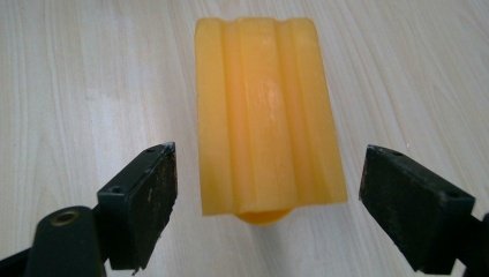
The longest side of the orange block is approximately 115 mm.
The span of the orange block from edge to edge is 68 mm.
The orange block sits 122 mm from the camera.
